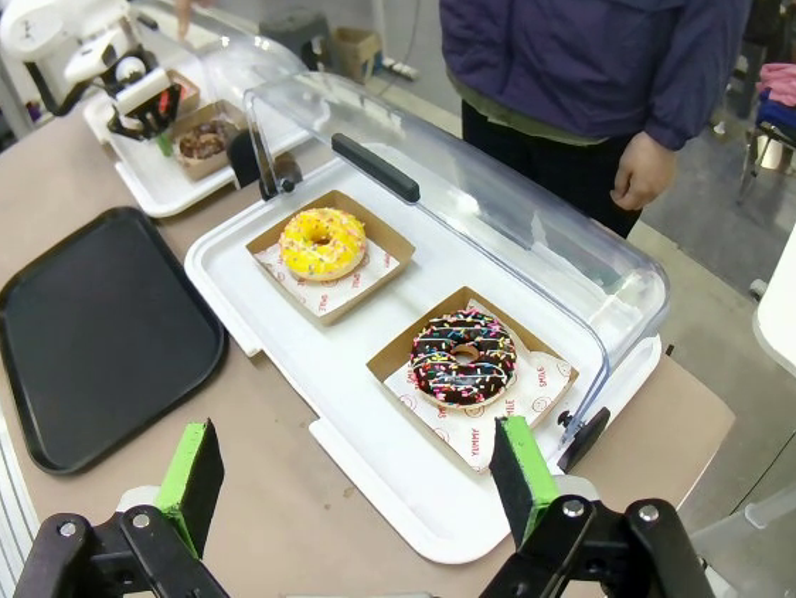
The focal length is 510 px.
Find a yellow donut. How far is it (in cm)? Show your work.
Location: (323, 240)
Edge pixels: (279, 244), (366, 244)
Apparent span = 366 - 279 = 87 px
Actual span ≈ 9.4 cm
Distance = focal length · actual span / apparent span = 510 · 9.4 / 87 = 55.1 cm
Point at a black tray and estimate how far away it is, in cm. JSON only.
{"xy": [109, 336], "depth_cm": 52.8}
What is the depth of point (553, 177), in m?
0.760
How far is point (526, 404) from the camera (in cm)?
42.2
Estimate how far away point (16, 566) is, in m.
0.448
